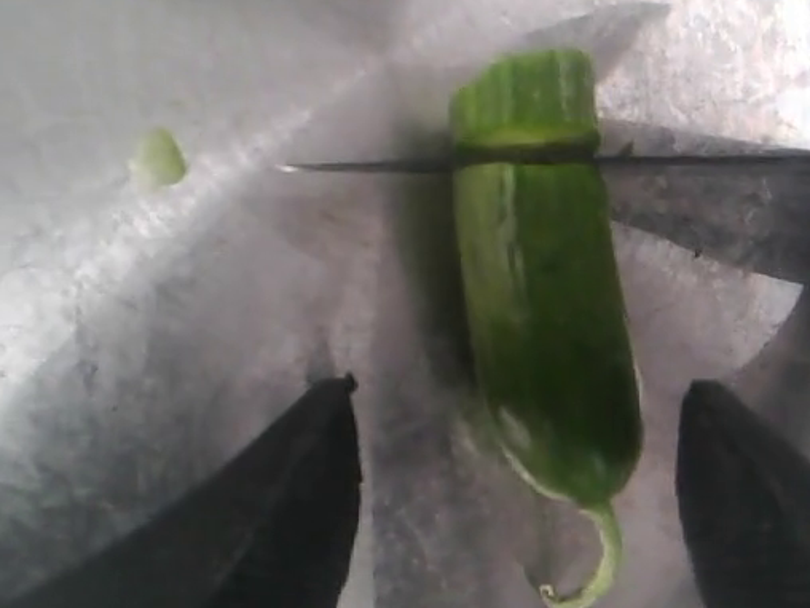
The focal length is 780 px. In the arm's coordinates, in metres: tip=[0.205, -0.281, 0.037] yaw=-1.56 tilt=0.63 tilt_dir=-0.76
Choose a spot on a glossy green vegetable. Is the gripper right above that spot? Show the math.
Glossy green vegetable: pixel (542, 311)
Spot straight below the gripper: (518, 437)
Offset right in the picture ~ -0.003 m
Offset up in the picture ~ 0.019 m
Picture right, in the arm's axes = (cos(yaw), sin(yaw)) = (cos(-1.56), sin(-1.56)) = (0.011, -1.000)
Picture up, in the arm's axes = (-sin(yaw), cos(yaw)) = (1.000, 0.011)
Move = offset right * picture right + offset up * picture up = -0.003 * (0.011, -1.000) + 0.019 * (1.000, 0.011) = (0.019, 0.003) m
New position = tip + move = (0.205, -0.281) + (0.019, 0.003) = (0.224, -0.278) m
Distance to move = sqrt(0.019**2 + 0.003**2) = 0.019 m
Lined up (within 0.02 m)? 0.019 < 0.02, so yes
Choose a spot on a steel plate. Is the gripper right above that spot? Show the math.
Steel plate: pixel (257, 248)
Spot straight below the gripper: (518, 437)
Offset right in the picture ~ -0.038 m
Offset up in the picture ~ 0.028 m
Picture right, in the arm's axes = (cos(yaw), sin(yaw)) = (cos(-1.56), sin(-1.56)) = (0.011, -1.000)
Picture up, in the arm's axes = (-sin(yaw), cos(yaw)) = (1.000, 0.011)
Move = offset right * picture right + offset up * picture up = -0.038 * (0.011, -1.000) + 0.028 * (1.000, 0.011) = (0.028, 0.038) m
New position = tip + move = (0.205, -0.281) + (0.028, 0.038) = (0.233, -0.243) m
Distance to move = sqrt(0.028**2 + 0.038**2) = 0.047 m
Lined up (within 0.02 m)? 0.047 >= 0.02, so no
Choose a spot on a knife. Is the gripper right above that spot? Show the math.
Knife: pixel (686, 166)
Spot straight below the gripper: (518, 437)
Offset right in the picture ~ 0.038 m
Offset up in the picture ~ 0.046 m
Picture right, in the arm's axes = (cos(yaw), sin(yaw)) = (cos(-1.56), sin(-1.56)) = (0.011, -1.000)
Picture up, in the arm's axes = (-sin(yaw), cos(yaw)) = (1.000, 0.011)
Move = offset right * picture right + offset up * picture up = 0.038 * (0.011, -1.000) + 0.046 * (1.000, 0.011) = (0.046, -0.037) m
New position = tip + move = (0.205, -0.281) + (0.046, -0.037) = (0.251, -0.318) m
Distance to move = sqrt(0.046**2 + (-0.037)**2) = 0.059 m
Lined up (within 0.02 m)? 0.059 >= 0.02, so no
